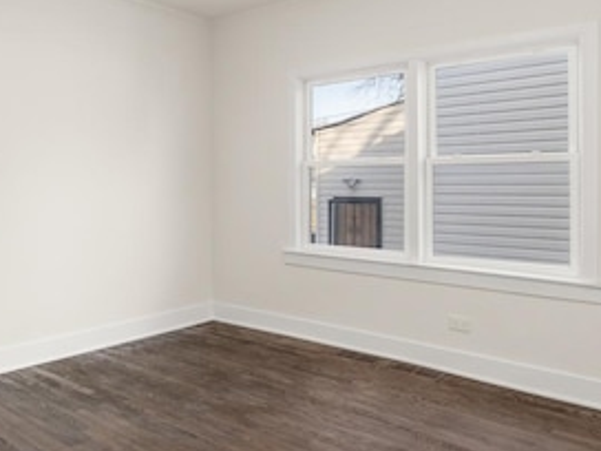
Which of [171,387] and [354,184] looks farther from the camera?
[354,184]

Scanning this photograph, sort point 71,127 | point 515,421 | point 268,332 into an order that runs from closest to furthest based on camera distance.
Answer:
point 515,421 < point 71,127 < point 268,332

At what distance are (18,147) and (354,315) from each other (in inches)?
105

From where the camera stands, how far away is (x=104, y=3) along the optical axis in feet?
15.0

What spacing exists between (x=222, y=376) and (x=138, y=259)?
4.51 feet

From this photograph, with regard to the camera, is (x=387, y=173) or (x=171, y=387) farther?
(x=387, y=173)

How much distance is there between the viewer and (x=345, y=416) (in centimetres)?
352

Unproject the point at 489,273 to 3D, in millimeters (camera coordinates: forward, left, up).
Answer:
(4168, -1136, -279)

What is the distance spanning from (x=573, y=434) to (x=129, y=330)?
3032 millimetres

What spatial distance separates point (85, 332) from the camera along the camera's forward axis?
4.54 meters

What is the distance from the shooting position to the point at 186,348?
15.5 feet

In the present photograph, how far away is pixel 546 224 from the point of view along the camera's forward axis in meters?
4.09

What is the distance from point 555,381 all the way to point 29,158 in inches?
140

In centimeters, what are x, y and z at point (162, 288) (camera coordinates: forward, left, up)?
(521, 116, -51)

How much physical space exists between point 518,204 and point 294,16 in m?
2.20

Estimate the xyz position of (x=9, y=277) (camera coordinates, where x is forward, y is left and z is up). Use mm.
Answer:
(4054, 1950, -347)

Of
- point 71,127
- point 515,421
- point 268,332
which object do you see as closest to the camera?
point 515,421

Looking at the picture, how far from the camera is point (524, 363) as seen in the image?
405cm

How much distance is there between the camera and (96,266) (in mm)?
4637

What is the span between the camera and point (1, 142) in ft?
12.9

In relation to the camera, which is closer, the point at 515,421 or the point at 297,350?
the point at 515,421

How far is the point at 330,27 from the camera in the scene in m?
4.79

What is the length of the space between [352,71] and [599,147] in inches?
68.9
